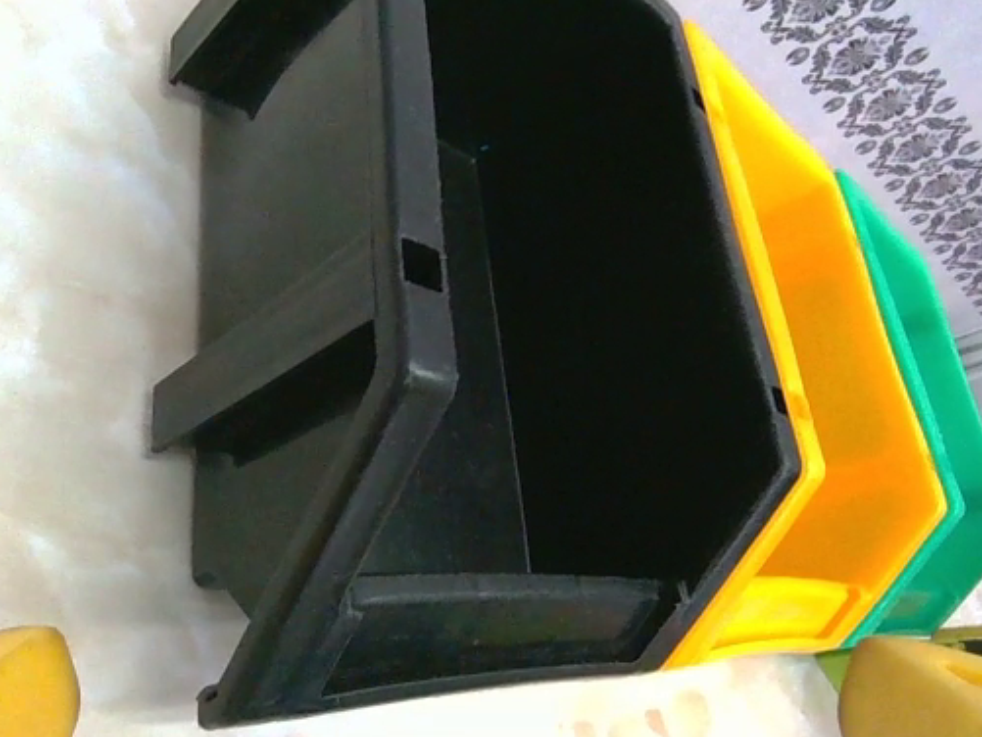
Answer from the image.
* **Wrist image vertical direction from the gripper axis for the black bin at <428, 306>:** up
* **side shift to align with the black bin at <428, 306>:** left by 0.4 cm
* **the black bin at <428, 306> forward offset from the gripper tips along the tool axis:** 2.4 cm
